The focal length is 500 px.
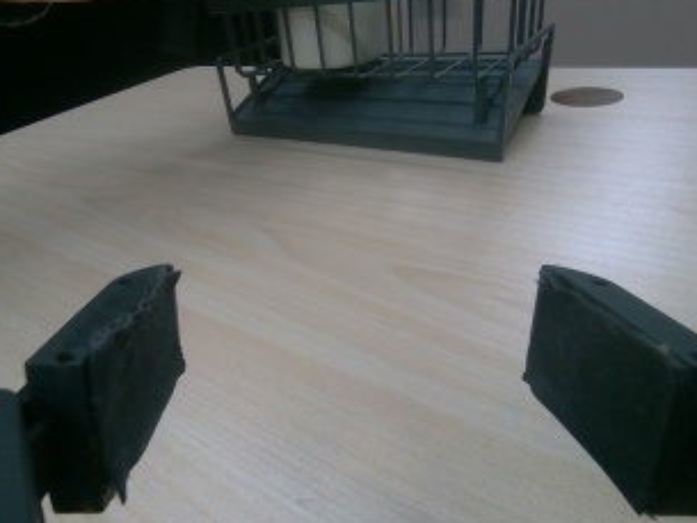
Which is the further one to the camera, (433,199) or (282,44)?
(282,44)

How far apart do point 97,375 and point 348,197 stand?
237mm

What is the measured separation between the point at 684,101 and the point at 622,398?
1.189 ft

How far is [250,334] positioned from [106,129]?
374 mm

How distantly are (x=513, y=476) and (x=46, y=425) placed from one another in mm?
122

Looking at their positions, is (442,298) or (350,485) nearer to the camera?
(350,485)

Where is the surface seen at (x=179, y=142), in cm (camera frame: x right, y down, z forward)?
(-14.4, -10.1, 41.2)

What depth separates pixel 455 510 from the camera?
0.135m

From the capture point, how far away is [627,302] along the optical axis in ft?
0.270

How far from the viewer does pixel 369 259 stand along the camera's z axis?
23.8cm

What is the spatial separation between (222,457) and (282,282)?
0.092 m

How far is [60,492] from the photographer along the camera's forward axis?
0.218ft

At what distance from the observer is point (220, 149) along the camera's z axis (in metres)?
0.386

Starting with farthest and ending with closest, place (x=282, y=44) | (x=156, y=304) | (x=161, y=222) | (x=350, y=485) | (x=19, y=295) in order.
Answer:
(x=282, y=44) → (x=161, y=222) → (x=19, y=295) → (x=350, y=485) → (x=156, y=304)

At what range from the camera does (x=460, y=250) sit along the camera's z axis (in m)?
0.236

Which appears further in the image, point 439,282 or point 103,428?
point 439,282

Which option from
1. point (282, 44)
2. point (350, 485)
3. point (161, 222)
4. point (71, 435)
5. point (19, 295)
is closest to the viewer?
point (71, 435)

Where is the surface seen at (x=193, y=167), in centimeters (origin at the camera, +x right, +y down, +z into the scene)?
(-11.5, -7.0, 35.9)

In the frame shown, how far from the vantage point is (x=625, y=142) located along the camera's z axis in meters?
0.313

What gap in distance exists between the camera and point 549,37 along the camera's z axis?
359 mm

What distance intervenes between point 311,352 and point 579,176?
7.39 inches

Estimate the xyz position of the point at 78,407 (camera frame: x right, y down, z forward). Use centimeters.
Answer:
(-3.6, 1.9, 6.3)

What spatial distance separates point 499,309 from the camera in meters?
0.200
